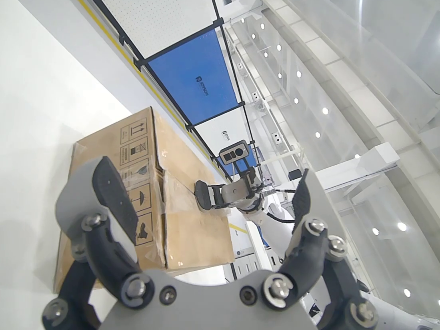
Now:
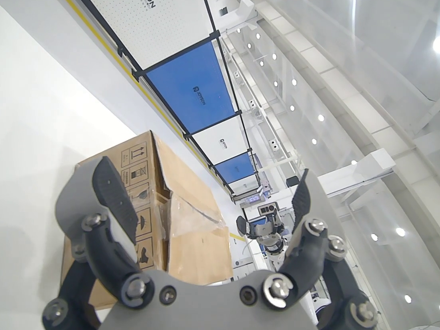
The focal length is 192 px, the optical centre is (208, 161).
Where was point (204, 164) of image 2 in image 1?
[206, 156]
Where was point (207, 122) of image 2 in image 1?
[210, 113]
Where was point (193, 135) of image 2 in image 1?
[195, 126]
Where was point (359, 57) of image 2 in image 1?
[366, 49]
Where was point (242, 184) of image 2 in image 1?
hidden
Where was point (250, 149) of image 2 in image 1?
[252, 142]
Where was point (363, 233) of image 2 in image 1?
[364, 227]
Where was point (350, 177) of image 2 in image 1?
[353, 171]
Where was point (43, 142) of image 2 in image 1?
[41, 118]
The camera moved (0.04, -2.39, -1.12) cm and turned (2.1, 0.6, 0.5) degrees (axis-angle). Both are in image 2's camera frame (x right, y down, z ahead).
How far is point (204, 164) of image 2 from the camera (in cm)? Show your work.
Same point in image 1: (206, 156)
Lens distortion: small
With the camera's turn undone = (206, 156) rotated by (-2.1, -0.6, -0.5) degrees = (204, 163)
Disparity in y = 163 - 164 = -1 px, too small to triangulate
Depth by eye: about 414.0 cm
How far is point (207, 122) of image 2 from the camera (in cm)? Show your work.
Same point in image 1: (210, 113)
Lens distortion: small
With the camera's turn undone = (210, 113) rotated by (-2.1, -0.6, -0.5) degrees = (208, 120)
Disparity in y = 120 - 122 = -2 px, too small to triangulate
Depth by eye: about 336.5 cm
